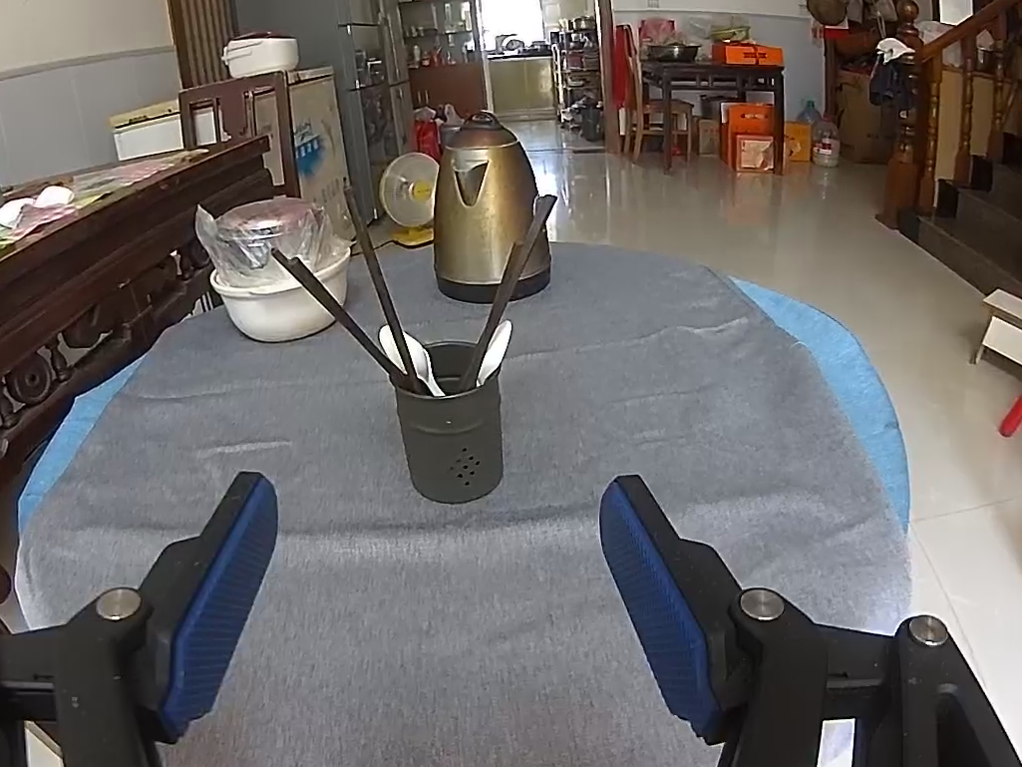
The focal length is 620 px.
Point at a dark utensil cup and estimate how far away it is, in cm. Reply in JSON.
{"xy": [453, 437], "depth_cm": 43.2}
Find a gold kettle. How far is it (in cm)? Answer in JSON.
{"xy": [486, 190], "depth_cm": 73.8}
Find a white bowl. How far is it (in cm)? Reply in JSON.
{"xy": [259, 55], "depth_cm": 235.4}
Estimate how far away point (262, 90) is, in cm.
176.9
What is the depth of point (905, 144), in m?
2.401
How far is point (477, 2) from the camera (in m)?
4.390
